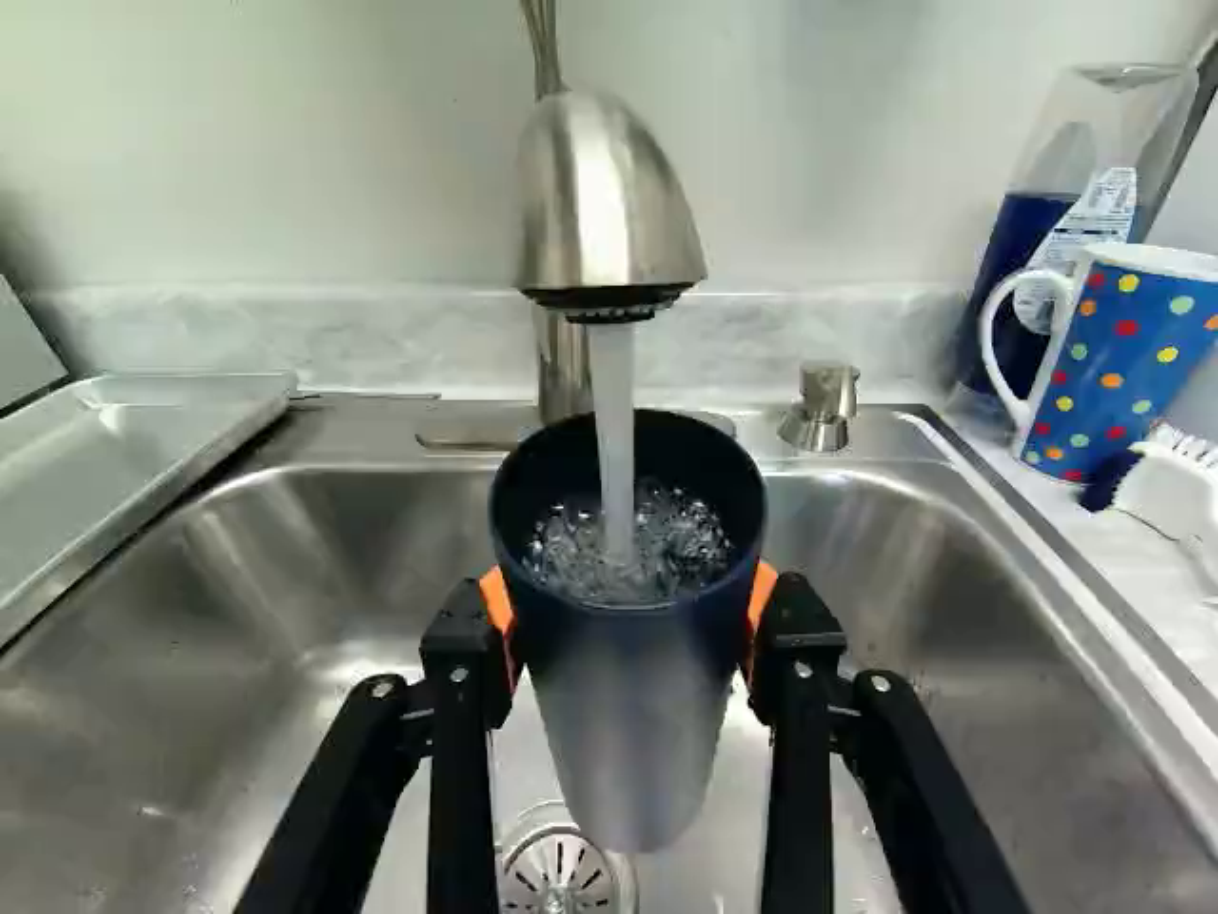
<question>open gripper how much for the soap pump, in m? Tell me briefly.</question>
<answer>Maybe 0.042 meters.</answer>
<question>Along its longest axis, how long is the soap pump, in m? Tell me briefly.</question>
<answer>0.066 meters, roughly.</answer>
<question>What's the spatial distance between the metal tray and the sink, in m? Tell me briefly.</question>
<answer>About 0.183 meters apart.</answer>
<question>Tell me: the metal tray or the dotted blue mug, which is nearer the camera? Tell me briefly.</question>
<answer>The closer one is the dotted blue mug.</answer>
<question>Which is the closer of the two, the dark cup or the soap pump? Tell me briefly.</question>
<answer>The dark cup sits closer.</answer>
